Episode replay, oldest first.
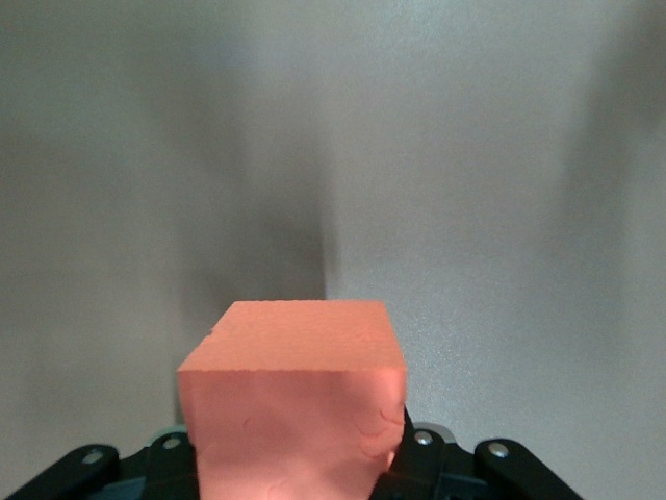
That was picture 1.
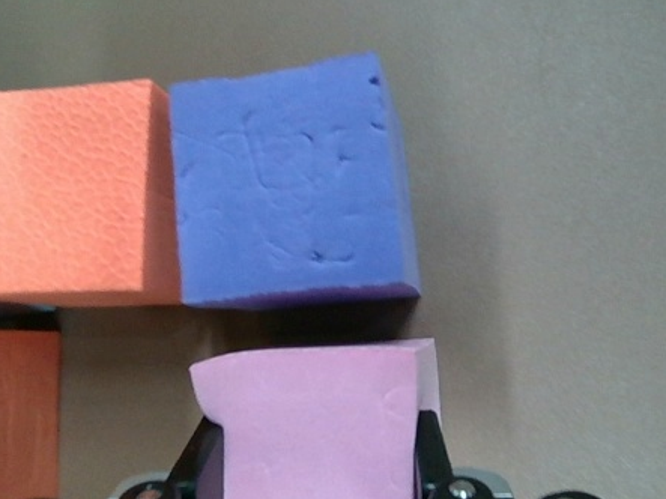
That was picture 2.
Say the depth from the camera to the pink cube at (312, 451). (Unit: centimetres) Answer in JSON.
{"estimate_cm": 14.6}
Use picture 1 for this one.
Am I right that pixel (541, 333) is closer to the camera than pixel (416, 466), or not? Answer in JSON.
{"estimate": false}
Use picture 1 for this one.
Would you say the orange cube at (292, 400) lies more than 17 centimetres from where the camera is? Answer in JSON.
{"estimate": false}
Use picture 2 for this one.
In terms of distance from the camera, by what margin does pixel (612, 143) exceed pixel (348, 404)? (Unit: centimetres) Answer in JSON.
{"estimate_cm": 4.9}
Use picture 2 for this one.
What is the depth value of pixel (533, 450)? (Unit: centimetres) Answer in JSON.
{"estimate_cm": 18.4}
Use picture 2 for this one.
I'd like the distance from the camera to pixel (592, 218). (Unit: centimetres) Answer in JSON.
{"estimate_cm": 19.1}
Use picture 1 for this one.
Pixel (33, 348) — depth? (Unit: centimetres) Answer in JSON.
{"estimate_cm": 22.5}
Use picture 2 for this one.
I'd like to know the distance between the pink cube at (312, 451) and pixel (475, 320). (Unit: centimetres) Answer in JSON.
{"estimate_cm": 7.6}
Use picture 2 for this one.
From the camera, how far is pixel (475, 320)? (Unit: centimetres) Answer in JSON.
{"estimate_cm": 19.4}
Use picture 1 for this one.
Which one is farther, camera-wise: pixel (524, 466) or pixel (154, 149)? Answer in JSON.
{"estimate": "pixel (154, 149)"}
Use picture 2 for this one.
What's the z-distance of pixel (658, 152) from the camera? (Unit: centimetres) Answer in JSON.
{"estimate_cm": 19.0}
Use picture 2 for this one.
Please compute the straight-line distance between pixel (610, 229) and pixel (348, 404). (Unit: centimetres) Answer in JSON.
{"estimate_cm": 10.9}
